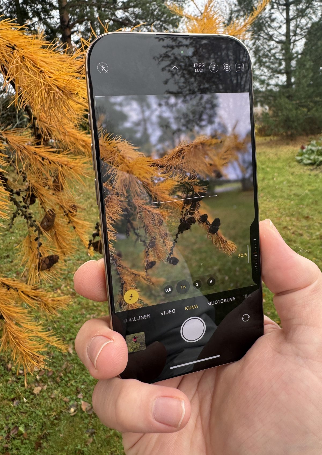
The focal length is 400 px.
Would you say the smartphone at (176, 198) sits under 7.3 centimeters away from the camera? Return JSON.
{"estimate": false}
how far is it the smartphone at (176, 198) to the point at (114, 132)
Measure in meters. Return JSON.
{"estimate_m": 0.040}
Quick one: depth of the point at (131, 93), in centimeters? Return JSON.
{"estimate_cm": 16.9}
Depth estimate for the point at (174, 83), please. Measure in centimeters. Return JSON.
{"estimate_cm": 17.6}
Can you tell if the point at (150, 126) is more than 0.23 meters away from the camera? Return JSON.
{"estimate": false}
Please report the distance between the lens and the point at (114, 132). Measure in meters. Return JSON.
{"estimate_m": 0.168}
